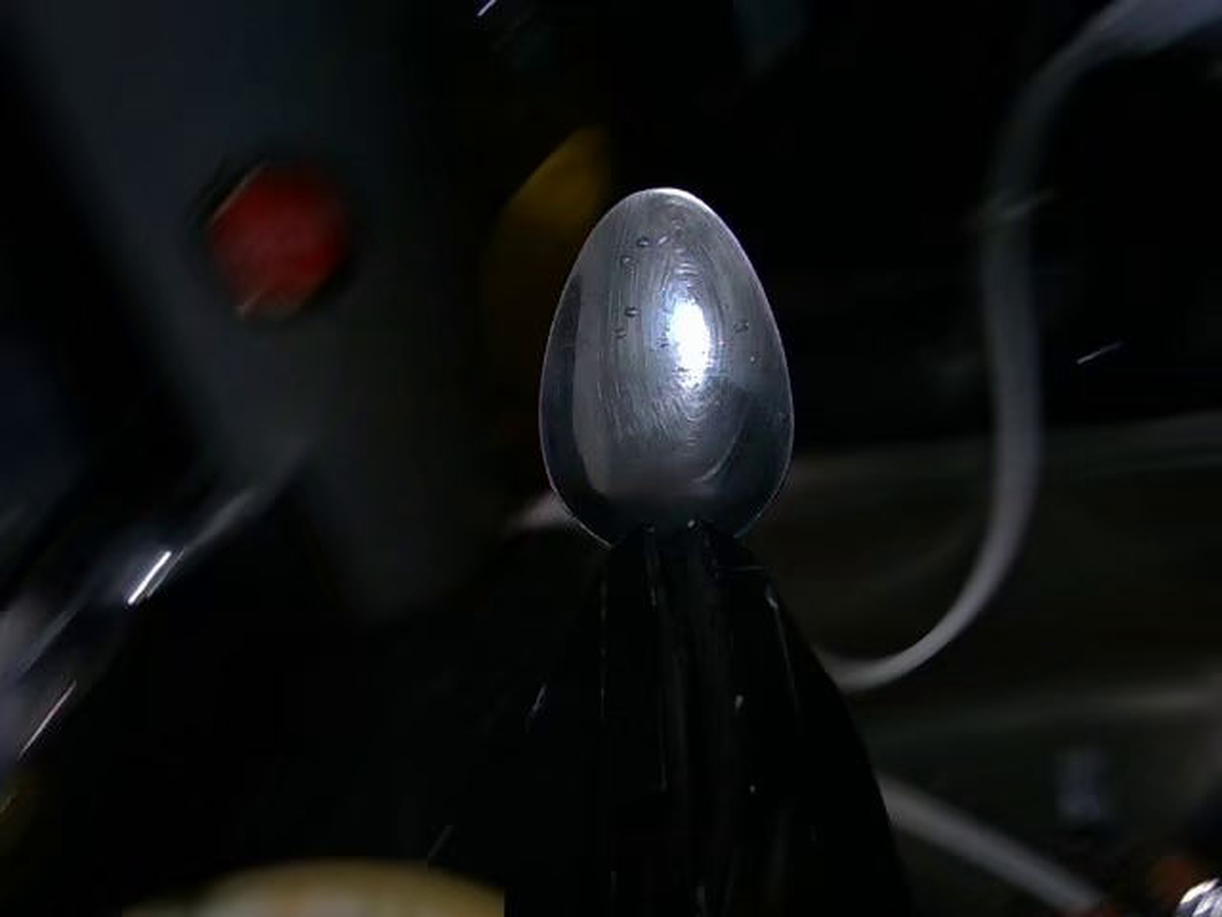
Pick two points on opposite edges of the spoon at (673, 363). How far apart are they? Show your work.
Physical span ≈ 4.1 cm
Endpoints: (543, 373), (782, 355)
Span in pixels = sqrt((782 - 543)^2 + (373 - 355)^2) = 240 px
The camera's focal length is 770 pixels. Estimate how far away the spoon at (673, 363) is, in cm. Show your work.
Distance from the camera = focal length * physical span / span in pixels = 770 * 4.1 / 240 = 13.2 cm
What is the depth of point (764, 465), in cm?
12.9
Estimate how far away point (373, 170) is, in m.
0.23
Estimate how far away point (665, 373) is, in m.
0.12
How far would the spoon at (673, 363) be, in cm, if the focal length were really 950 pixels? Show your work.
Distance from the camera = focal length * physical span / span in pixels = 950 * 4.1 / 240 = 16.2 cm
